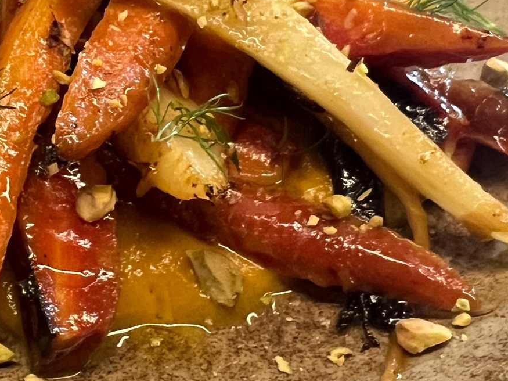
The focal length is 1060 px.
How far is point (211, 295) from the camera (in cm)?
27.3
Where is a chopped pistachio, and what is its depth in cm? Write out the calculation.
Location: (216, 275)
Edges: (195, 249), (236, 299)
Size in the image = sqrt((236 - 195)^2 + (299 - 249)^2) = 65 px
True size ≈ 1.6 cm
Distance from the camera = focal length * true size / size in the image = 1060 * 1.6 / 65 = 26.1 cm
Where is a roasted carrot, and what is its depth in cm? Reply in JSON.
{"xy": [5, 148], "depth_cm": 25.9}
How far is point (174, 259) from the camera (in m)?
0.280
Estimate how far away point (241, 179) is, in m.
0.284
